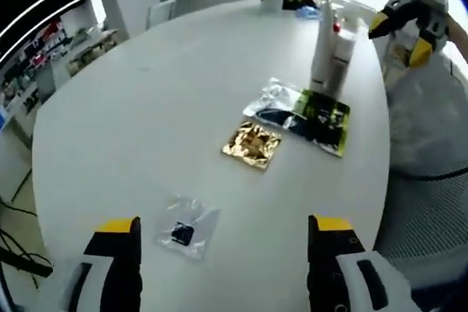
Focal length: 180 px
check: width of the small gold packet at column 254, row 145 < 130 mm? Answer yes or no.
Yes.

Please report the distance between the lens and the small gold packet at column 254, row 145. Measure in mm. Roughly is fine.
234 mm.

